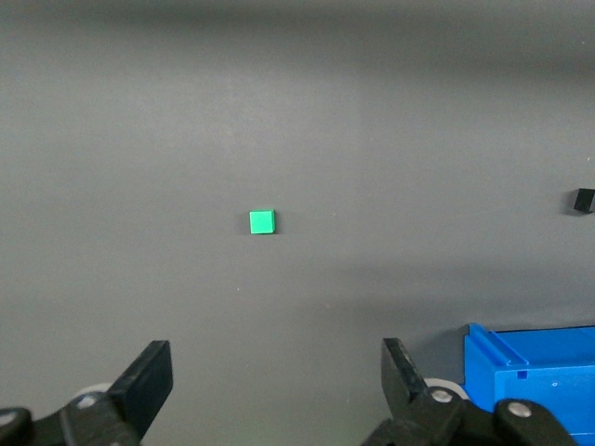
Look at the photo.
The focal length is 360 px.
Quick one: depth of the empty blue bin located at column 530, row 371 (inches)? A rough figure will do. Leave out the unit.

19

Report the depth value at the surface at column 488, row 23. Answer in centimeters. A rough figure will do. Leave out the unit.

55

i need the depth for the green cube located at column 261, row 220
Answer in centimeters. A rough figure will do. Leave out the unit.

58

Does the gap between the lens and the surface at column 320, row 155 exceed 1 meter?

no

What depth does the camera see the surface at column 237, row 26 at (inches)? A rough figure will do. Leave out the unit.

22

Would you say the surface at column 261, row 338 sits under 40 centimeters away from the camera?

no

